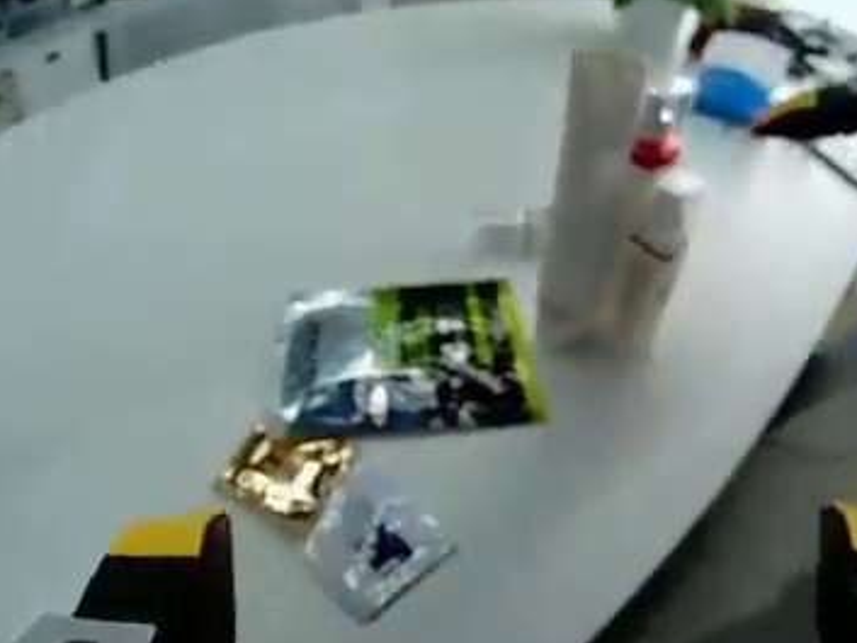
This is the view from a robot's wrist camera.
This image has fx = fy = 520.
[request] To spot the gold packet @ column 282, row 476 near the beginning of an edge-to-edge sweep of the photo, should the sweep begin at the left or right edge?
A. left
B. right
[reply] A
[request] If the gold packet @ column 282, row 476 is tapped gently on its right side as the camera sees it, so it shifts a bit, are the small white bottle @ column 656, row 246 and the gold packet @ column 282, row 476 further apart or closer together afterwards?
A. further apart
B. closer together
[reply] A
